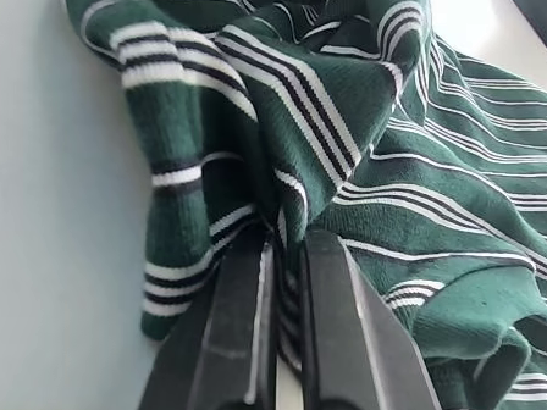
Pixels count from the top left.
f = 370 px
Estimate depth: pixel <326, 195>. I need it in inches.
3.6
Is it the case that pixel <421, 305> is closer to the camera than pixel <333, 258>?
nope
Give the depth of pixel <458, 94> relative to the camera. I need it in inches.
9.2
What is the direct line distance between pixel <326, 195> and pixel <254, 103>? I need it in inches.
1.1
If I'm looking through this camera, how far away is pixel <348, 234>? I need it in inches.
4.2
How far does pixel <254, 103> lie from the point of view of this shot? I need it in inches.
3.3
